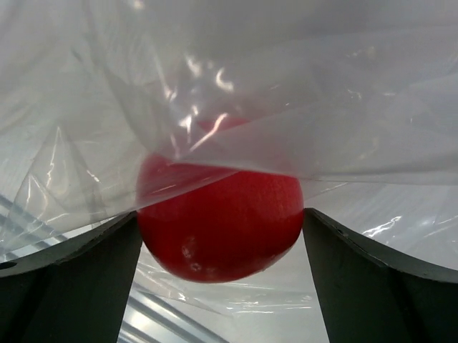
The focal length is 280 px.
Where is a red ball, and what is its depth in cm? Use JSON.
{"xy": [222, 229], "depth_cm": 11.5}
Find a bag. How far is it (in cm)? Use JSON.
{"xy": [286, 86], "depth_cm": 15.6}
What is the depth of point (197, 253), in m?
0.116
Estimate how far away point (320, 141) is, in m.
0.167
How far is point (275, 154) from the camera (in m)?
0.174
